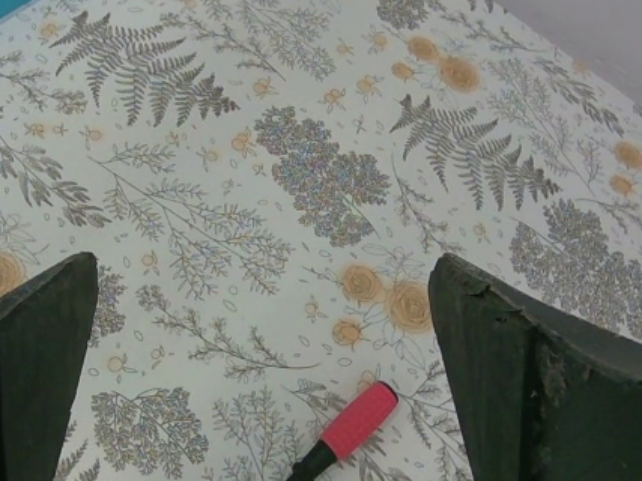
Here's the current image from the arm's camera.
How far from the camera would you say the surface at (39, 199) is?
about 391 mm
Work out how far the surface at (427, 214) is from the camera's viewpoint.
about 476 mm
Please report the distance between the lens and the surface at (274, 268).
about 421 mm
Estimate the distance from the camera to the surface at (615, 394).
about 76 mm
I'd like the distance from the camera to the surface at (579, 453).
about 85 mm
